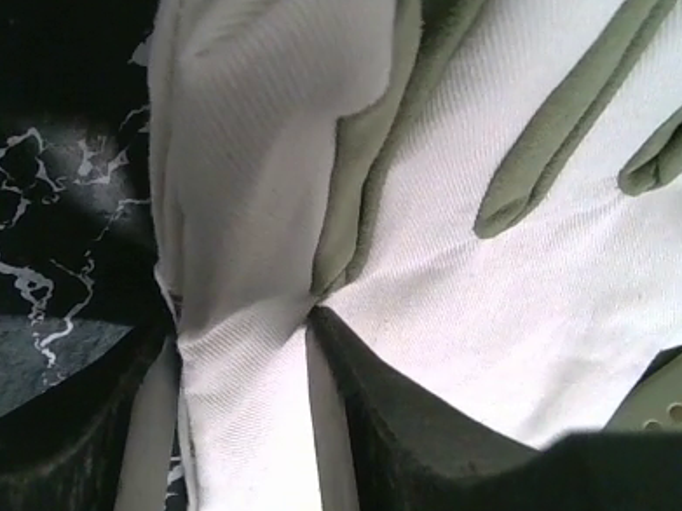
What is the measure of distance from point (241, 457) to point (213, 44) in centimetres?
11.8

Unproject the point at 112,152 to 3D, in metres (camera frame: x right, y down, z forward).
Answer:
(-0.037, -0.016, 0.105)

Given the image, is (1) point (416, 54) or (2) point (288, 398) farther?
(2) point (288, 398)

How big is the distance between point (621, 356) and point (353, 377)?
12.7 centimetres

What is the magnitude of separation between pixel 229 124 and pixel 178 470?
15.9cm

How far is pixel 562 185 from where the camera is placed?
137mm

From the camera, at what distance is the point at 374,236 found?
12.6 cm

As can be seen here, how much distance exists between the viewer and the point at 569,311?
0.583 ft

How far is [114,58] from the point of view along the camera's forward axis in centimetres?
9.3

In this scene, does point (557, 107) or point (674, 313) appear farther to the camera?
point (674, 313)

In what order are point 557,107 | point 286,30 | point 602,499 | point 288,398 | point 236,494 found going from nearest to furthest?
point 602,499
point 286,30
point 557,107
point 288,398
point 236,494

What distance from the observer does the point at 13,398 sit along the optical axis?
0.469 ft

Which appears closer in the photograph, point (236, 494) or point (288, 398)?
point (288, 398)

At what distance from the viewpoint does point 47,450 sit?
0.226 feet

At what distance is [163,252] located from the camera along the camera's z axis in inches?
4.23

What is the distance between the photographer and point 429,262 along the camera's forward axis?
0.143 m

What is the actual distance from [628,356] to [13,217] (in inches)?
6.61

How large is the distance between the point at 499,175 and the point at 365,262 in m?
0.029

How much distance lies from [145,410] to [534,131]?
73 millimetres

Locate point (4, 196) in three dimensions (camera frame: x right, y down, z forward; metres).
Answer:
(-0.053, -0.009, 0.101)

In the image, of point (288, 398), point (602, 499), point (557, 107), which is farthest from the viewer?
point (288, 398)

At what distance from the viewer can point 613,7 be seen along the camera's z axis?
0.094m

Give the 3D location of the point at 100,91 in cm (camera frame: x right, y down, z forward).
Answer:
(-3.5, -2.4, 9.6)
